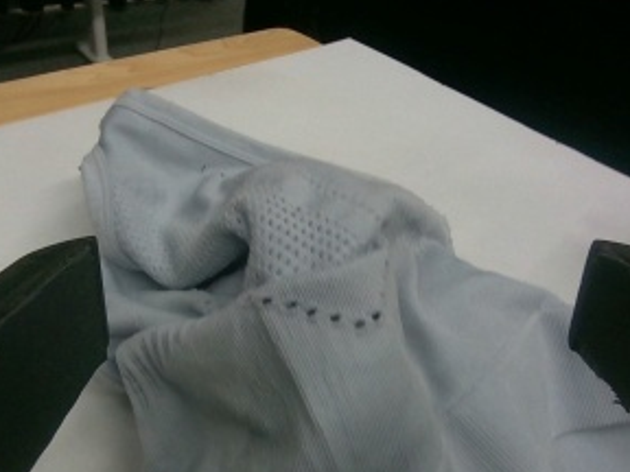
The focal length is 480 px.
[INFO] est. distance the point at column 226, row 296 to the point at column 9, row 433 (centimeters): 11.3
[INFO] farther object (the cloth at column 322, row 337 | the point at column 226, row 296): point at column 226, row 296
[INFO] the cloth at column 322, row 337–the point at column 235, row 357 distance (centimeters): 2.6
